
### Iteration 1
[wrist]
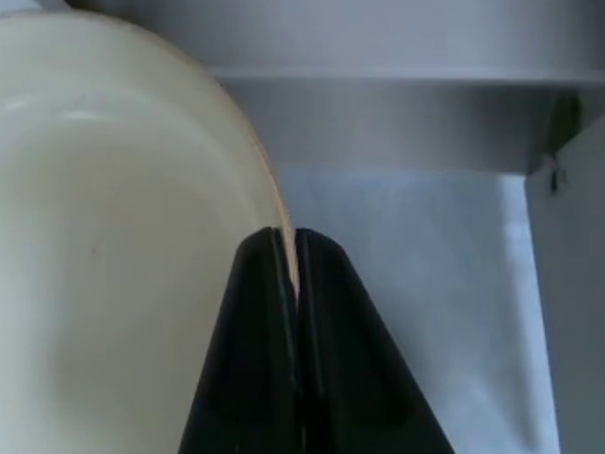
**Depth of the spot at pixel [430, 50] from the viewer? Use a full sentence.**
Along the camera's viewing axis, the spot at pixel [430, 50] is 45.6 centimeters out.

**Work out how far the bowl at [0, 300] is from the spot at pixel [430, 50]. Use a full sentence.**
Measured in 3D, the distance from the bowl at [0, 300] to the spot at pixel [430, 50] is 37.4 centimeters.

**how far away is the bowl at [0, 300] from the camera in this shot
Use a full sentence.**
The bowl at [0, 300] sits 17.2 centimeters from the camera.

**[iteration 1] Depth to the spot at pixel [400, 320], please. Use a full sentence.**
The depth of the spot at pixel [400, 320] is 82.8 centimeters.


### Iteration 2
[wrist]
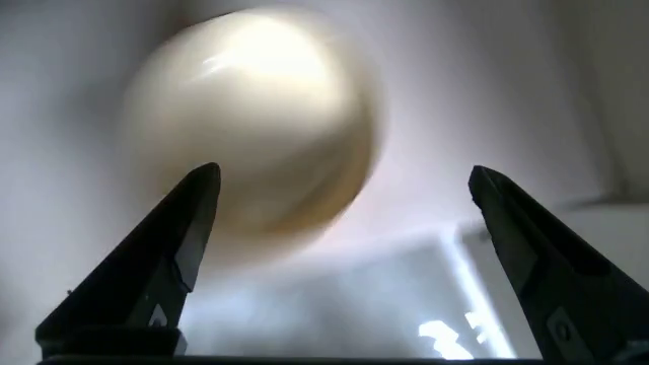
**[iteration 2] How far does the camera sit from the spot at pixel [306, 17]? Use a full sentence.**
The distance from the camera to the spot at pixel [306, 17] is 22.3 centimeters.

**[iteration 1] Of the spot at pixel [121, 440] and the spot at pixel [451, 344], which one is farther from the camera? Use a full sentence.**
When the spot at pixel [451, 344] and the spot at pixel [121, 440] are compared by camera distance, the farther is the spot at pixel [451, 344].

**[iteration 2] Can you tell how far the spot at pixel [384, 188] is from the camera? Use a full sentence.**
The spot at pixel [384, 188] has a depth from the camera of 21.2 centimeters.

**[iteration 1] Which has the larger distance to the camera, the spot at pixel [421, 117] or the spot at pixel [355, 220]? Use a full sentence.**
Of the spot at pixel [421, 117] and the spot at pixel [355, 220], the more distant from the viewpoint is the spot at pixel [355, 220].

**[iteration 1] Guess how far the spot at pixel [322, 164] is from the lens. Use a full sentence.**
From where the picture was taken, the spot at pixel [322, 164] is about 74.0 centimeters away.

